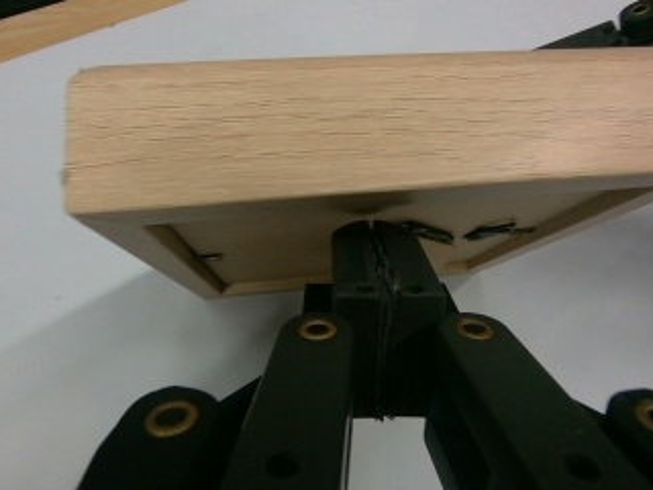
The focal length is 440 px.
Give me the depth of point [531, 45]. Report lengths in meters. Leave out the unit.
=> 0.311
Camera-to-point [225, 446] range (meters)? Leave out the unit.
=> 0.059
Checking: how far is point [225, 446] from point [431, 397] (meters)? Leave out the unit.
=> 0.038
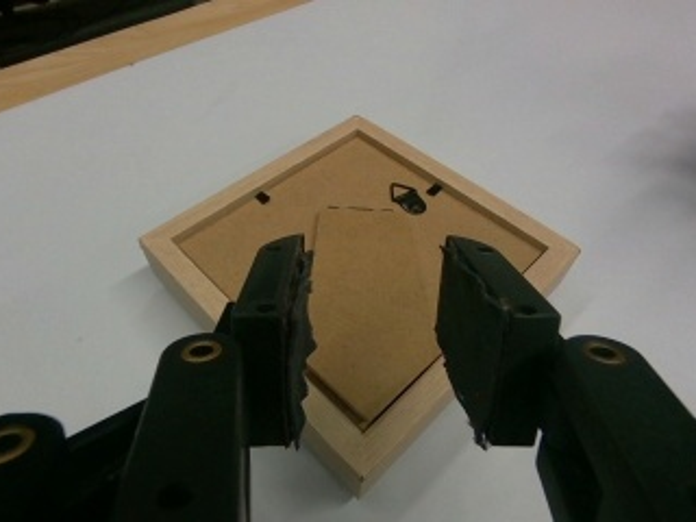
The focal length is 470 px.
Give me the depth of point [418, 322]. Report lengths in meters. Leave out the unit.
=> 0.160
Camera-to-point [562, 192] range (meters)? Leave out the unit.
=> 0.245
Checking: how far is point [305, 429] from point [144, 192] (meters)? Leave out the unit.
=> 0.154
